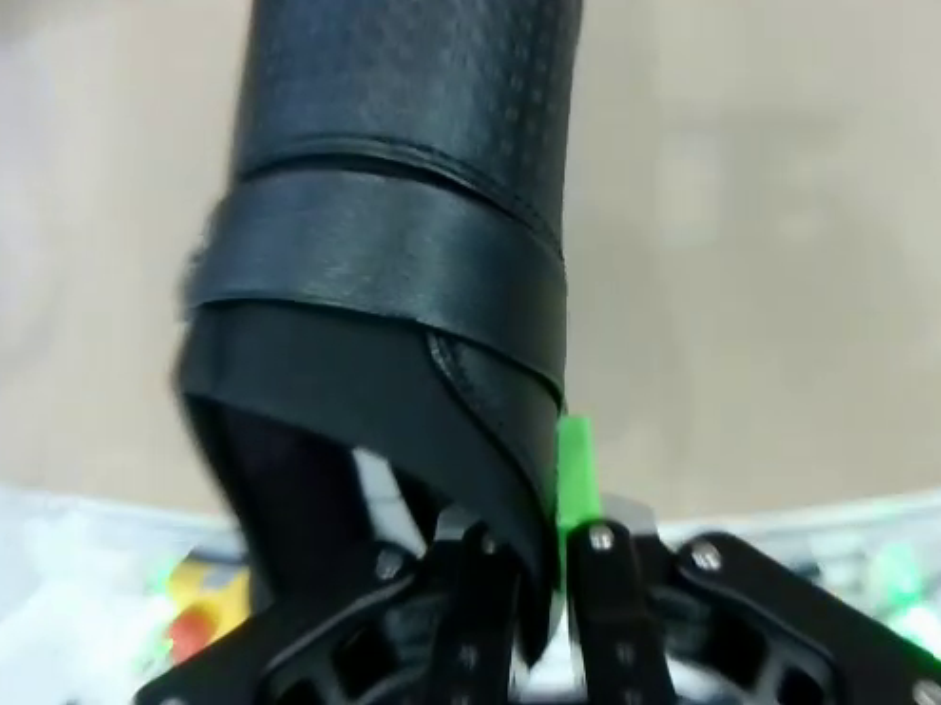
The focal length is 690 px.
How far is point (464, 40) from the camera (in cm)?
10.6
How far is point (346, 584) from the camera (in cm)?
9.2
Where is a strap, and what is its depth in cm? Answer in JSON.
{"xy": [362, 242], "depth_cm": 9.4}
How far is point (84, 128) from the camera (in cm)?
34.7
